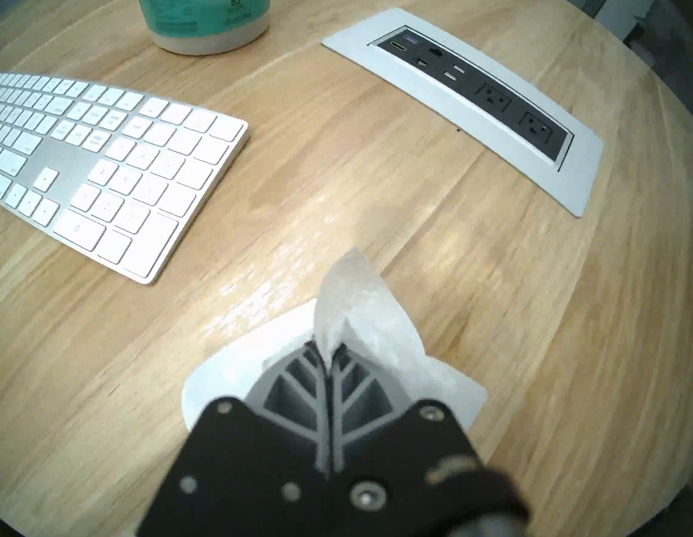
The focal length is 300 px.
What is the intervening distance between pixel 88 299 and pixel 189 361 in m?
0.066

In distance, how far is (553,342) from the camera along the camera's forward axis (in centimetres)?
15.9

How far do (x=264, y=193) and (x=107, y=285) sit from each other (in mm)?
98

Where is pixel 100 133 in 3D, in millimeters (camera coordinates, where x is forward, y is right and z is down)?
(159, -158, -88)

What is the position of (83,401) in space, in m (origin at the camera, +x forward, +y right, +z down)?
(0.114, -0.124, 0.064)

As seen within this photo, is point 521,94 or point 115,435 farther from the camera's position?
point 521,94

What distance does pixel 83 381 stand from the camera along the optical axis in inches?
4.61

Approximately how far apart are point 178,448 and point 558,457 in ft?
0.623

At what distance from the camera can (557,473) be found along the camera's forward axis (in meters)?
0.133

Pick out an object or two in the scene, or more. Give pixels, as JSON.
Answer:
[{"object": "white wipe", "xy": [367, 327]}]

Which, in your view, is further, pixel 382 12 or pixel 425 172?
pixel 382 12

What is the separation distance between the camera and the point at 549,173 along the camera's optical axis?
0.680 feet

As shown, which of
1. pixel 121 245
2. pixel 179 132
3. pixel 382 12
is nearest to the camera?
pixel 121 245

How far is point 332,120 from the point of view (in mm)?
196

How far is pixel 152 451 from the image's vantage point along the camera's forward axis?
11.3 cm

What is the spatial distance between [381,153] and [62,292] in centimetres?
20.5

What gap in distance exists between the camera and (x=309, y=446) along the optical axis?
6.7 centimetres

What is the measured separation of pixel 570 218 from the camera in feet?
0.641
